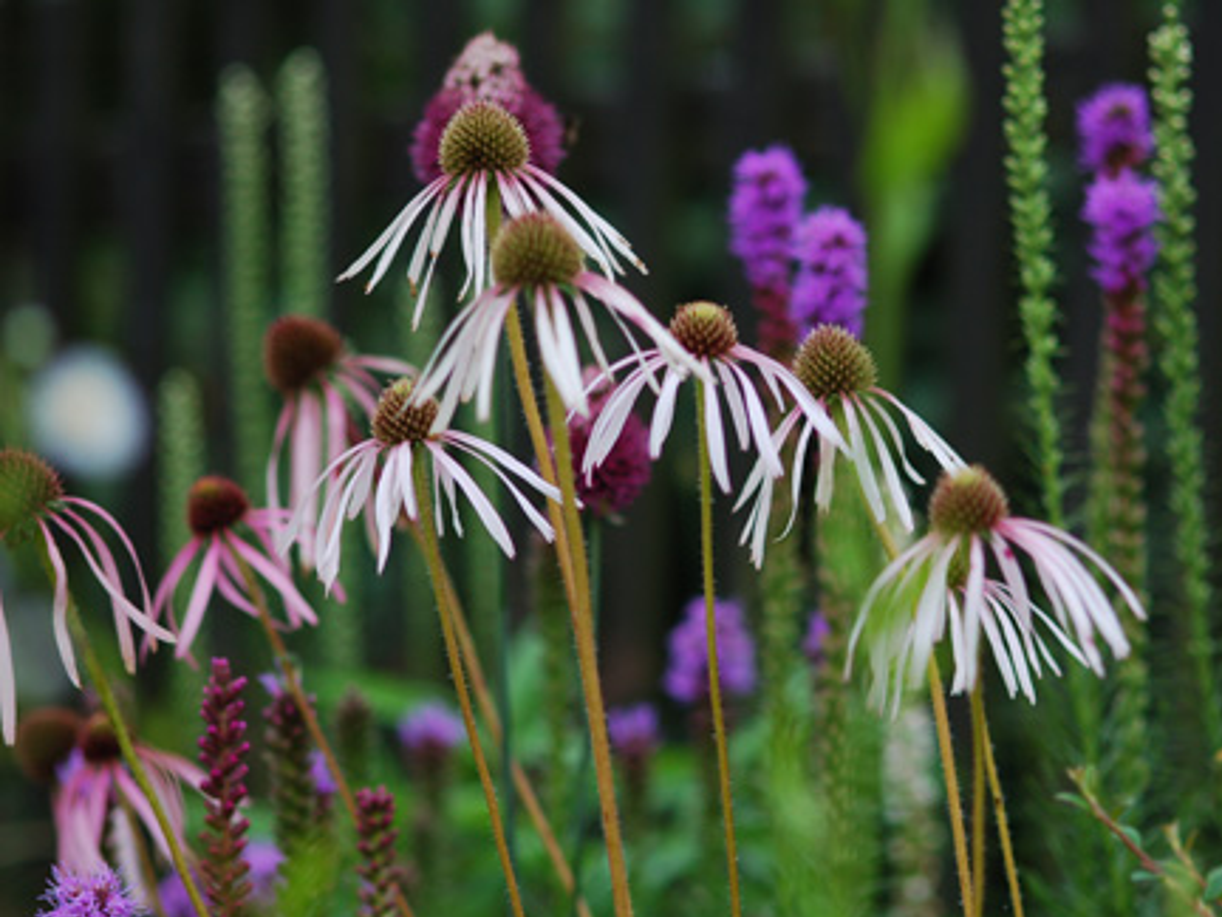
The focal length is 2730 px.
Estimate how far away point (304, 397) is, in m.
1.20
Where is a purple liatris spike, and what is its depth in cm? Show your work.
Position in the image: (767, 236)
Edges: (765, 151), (773, 355)
Size in pixels = √((773 − 765)² + (355 − 151)²) = 204 px
Real size ≈ 9.4 cm
Depth = focal length × real size ÷ size in pixels = 2730 × 9.4 ÷ 204 = 125.8 cm
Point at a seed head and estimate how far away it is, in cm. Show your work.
Position in the image: (536, 253)
Edges: (493, 250), (584, 256)
Size in pixels = √((584 − 493)² + (256 − 250)²) = 91 px
Real size ≈ 2.9 cm
Depth = focal length × real size ÷ size in pixels = 2730 × 2.9 ÷ 91 = 87.0 cm
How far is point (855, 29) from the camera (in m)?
0.67
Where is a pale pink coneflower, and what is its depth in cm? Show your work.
Position in the image: (465, 205)
Edges: (338, 278), (575, 193)
Size in pixels = √((575 − 338)² + (278 − 193)²) = 252 px
Real size ≈ 8.6 cm
Depth = focal length × real size ÷ size in pixels = 2730 × 8.6 ÷ 252 = 93.2 cm
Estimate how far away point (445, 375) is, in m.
0.84
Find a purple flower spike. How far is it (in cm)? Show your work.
Position in the image: (830, 273)
Edges: (830, 321), (835, 208)
Size in pixels = √((835 − 830)² + (321 − 208)²) = 113 px
Real size ≈ 5.0 cm
Depth = focal length × real size ÷ size in pixels = 2730 × 5.0 ÷ 113 = 120.8 cm
